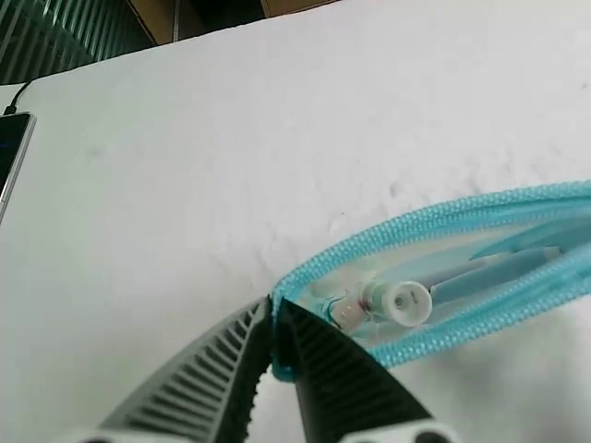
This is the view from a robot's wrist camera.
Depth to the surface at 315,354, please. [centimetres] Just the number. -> 10.5
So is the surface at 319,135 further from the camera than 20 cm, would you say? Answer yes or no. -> Yes
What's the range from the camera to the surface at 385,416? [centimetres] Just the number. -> 8.2
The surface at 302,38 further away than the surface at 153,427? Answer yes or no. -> Yes
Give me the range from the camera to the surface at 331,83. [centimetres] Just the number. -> 33.2
